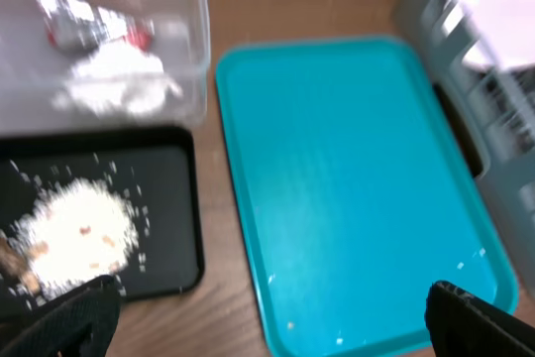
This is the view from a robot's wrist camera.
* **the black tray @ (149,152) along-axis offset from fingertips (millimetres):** 286
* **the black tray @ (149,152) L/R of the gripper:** left
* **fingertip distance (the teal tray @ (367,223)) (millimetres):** 315
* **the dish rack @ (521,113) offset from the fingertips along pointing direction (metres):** 0.291
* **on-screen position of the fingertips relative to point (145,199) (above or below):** below
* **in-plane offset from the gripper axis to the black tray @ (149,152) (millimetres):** left: 149, down: 67
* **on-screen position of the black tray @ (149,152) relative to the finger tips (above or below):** above
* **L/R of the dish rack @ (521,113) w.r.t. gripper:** right
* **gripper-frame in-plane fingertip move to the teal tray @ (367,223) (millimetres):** right: 112, down: 147
